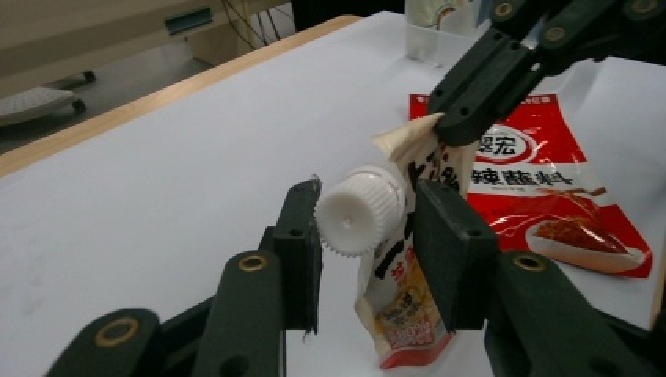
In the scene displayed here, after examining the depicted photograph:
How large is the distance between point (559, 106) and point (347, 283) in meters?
0.342

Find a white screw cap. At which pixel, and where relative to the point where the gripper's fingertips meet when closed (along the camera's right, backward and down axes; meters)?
[362, 212], offset (-0.003, 0.032, -0.002)

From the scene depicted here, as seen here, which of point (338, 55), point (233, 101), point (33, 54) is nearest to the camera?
point (233, 101)

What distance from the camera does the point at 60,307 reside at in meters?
0.230

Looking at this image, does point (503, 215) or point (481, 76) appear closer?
point (481, 76)

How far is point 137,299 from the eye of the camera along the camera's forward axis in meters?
0.233

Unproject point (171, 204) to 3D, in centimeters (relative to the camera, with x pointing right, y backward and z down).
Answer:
(-14.2, -29.9, 1.5)

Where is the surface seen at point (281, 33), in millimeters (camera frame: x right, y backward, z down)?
(-286, -1885, -858)

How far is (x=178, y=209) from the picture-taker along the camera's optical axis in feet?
0.967

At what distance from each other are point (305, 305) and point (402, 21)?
65.8 centimetres

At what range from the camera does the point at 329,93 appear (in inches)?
17.15

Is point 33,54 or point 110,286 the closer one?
point 110,286

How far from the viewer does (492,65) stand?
0.117 m

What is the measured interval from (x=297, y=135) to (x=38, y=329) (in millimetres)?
259

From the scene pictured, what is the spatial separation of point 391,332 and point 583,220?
0.584 ft

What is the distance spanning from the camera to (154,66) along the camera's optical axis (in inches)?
76.62

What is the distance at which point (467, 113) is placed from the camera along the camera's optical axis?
12.0 centimetres

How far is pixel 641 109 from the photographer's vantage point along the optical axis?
385mm
